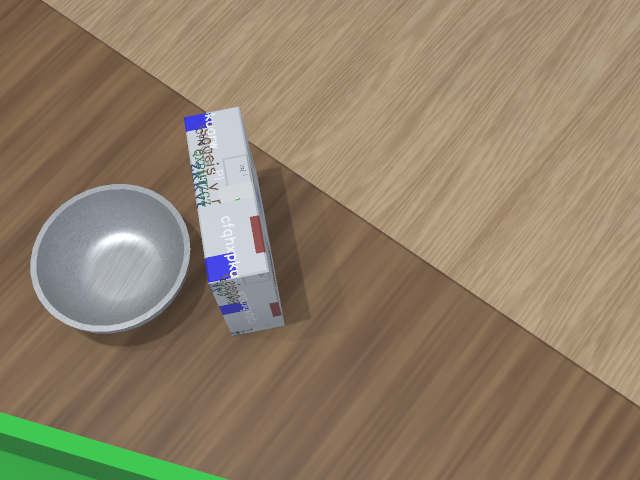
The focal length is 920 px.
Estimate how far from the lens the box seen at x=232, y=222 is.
16.3 inches.
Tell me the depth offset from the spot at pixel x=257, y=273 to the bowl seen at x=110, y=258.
3.2 inches.
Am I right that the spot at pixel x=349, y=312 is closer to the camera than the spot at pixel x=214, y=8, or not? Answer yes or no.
Yes.
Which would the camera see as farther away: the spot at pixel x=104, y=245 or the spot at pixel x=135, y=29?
The spot at pixel x=135, y=29.
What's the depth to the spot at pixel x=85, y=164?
20.3 inches.
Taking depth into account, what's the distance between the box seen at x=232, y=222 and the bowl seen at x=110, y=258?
4.0 inches.
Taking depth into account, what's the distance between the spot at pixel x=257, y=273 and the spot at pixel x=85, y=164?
6.4 inches.
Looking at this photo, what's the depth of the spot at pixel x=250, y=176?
16.6 inches.
